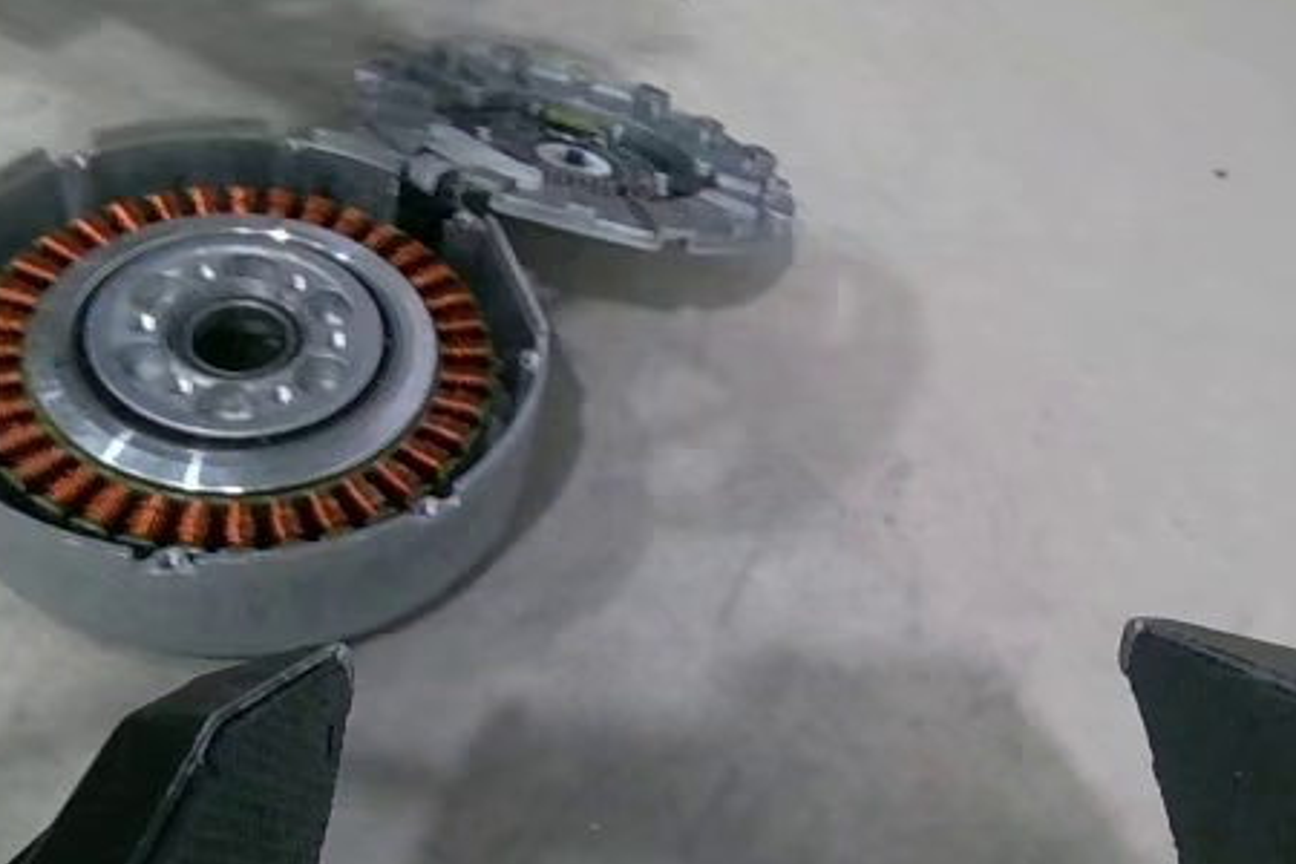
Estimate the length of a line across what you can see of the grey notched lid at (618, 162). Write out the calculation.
Actual size ≈ 9.2 cm
Opposite edges: (359, 86), (793, 214)
Size in pixels = √((793 - 359)² + (214 - 86)²) = 452 px
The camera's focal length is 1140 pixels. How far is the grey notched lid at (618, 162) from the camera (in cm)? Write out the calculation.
Depth = focal length × actual size / size in pixels = 1140 × 9.2 / 452 = 23.2 cm
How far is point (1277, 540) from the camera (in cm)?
23.0
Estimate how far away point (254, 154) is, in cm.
19.7
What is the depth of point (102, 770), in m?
0.07
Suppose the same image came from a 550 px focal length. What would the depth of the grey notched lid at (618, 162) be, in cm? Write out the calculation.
Depth = focal length × actual size / size in pixels = 550 × 9.2 / 452 = 11.2 cm
